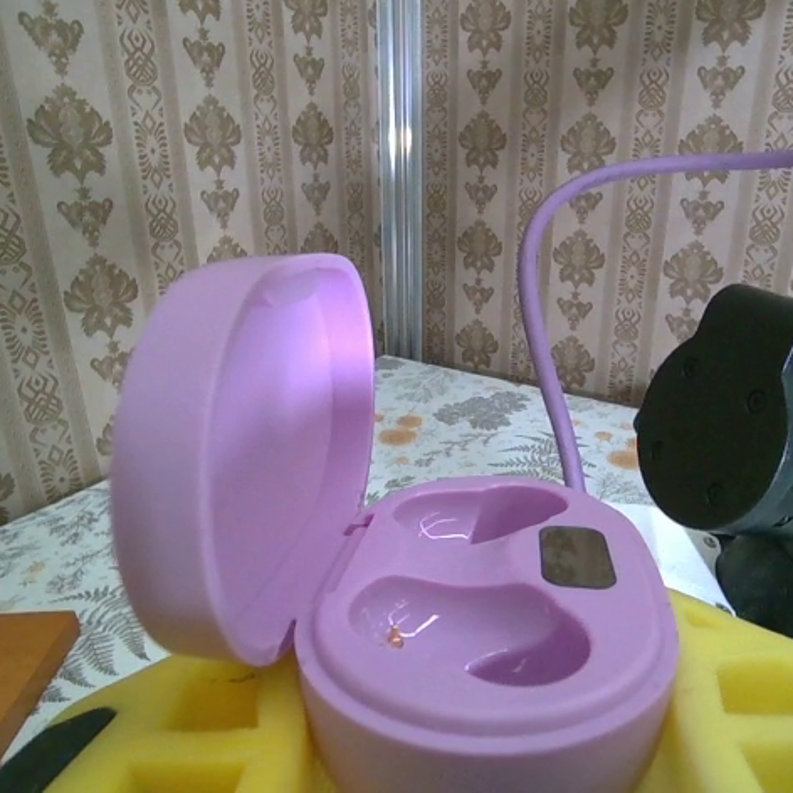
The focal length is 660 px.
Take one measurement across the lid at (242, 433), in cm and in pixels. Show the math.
True size ≈ 3.6 cm
Endpoints: (227, 657), (255, 258)
Size in pixels = √((255 − 227)² + (657 − 258)²) = 400 px
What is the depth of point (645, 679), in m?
0.06
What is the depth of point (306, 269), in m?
0.07
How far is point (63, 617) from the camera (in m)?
0.40
